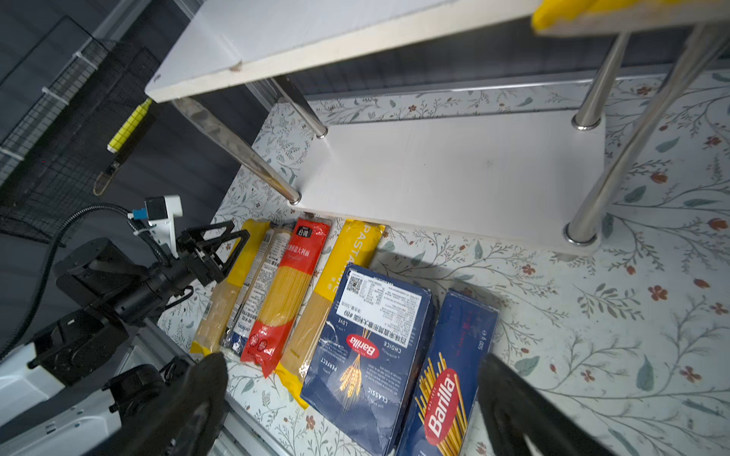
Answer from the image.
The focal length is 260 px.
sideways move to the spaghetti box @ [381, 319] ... right: 4.4 cm
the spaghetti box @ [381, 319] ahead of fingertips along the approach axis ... 19.8 cm
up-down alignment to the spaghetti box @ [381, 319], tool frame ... down: 18.4 cm
